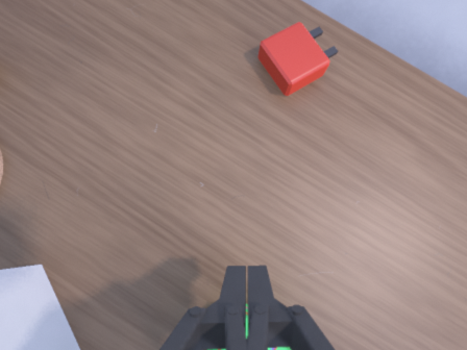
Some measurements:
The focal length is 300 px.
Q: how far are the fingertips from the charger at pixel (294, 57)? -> 17.1 centimetres
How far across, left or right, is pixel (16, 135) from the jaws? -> 17.4 centimetres left
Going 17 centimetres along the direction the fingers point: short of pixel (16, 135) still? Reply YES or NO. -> NO
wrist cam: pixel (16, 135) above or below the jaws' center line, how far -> 5.5 centimetres up
